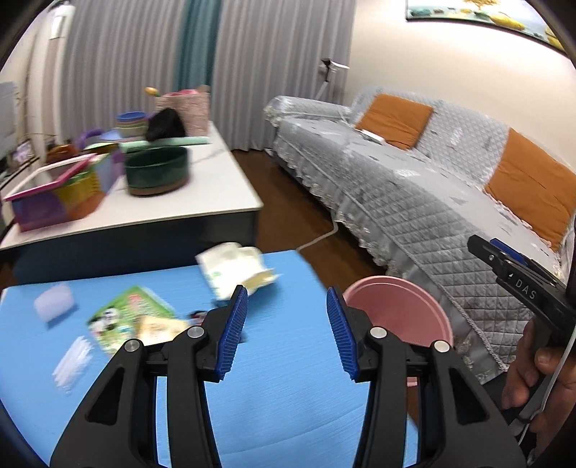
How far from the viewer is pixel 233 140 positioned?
199.4cm

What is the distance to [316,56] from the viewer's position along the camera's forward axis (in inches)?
66.62

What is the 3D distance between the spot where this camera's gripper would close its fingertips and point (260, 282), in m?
0.158

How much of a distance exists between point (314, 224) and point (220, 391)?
970 mm

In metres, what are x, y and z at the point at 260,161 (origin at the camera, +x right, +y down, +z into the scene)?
(-0.246, -0.648, 1.879)

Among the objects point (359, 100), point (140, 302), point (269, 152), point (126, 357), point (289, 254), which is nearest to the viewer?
point (126, 357)

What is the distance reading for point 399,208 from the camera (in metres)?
0.678

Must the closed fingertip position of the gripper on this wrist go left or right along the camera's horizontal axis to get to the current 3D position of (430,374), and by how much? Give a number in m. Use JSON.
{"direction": "right", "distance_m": 0.051}

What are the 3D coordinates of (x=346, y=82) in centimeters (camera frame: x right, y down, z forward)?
(62.3, -161.5, 189.9)

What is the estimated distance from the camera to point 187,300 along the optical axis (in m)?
0.295

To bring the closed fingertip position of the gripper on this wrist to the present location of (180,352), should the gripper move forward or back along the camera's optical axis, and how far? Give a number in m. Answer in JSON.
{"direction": "back", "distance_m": 0.069}

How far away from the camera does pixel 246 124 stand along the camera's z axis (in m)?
1.927

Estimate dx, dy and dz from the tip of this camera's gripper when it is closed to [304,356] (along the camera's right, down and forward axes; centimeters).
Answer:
(2.1, 12.1, 12.2)

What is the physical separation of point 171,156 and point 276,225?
706 mm

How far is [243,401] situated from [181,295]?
0.592 ft

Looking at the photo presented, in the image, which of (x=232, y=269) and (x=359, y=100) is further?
(x=359, y=100)

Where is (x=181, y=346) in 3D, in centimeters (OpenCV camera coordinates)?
(-3.8, 3.9, 6.4)

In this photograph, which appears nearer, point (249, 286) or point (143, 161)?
point (249, 286)

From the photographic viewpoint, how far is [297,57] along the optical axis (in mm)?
1668

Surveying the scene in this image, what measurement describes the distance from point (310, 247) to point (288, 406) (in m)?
0.780

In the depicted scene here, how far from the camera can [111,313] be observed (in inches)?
9.00

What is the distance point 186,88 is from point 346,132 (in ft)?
4.633

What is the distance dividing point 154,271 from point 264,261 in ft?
0.641

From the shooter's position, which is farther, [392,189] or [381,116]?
[381,116]

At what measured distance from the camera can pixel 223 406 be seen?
184mm

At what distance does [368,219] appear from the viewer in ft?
2.721

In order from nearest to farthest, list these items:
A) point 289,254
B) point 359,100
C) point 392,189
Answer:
point 289,254 < point 392,189 < point 359,100
